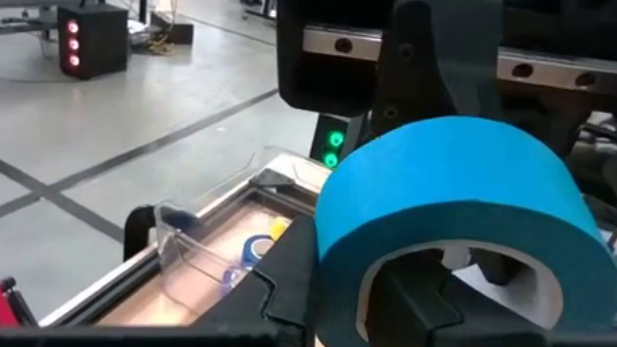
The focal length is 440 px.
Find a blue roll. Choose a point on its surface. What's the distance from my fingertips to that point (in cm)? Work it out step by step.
Where the fingertips would meet: pixel (337, 246), depth ≈ 11.0 cm
Blue roll: pixel (457, 182), depth ≈ 7.0 cm
Ahead = object depth - fingertip depth = 7.0 - 11.0 = -4.0 cm
Right of the fingertips ≈ 1.6 cm
Down from the fingertips ≈ -1.7 cm
Straight-line distance = √(ahead² + right² + down²) = √((-4.0)² + 1.6² + (-1.7)²) = 4.6 cm
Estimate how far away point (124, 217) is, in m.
1.947
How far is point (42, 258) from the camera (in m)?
1.635
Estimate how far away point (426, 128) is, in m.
0.083
